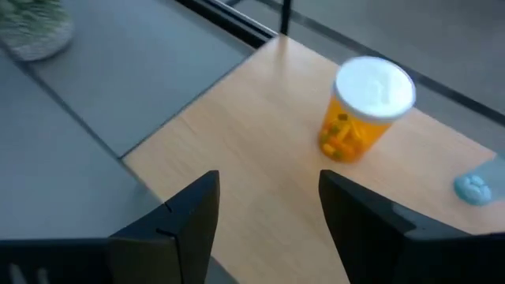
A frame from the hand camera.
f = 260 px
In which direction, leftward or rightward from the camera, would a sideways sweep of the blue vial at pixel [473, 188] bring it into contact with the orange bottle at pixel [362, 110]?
Leftward.
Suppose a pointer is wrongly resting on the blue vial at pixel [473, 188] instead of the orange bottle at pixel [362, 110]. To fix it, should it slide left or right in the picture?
Left.
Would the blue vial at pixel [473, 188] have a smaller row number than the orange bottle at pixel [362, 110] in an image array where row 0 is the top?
No.
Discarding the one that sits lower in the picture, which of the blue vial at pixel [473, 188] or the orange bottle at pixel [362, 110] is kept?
The orange bottle.
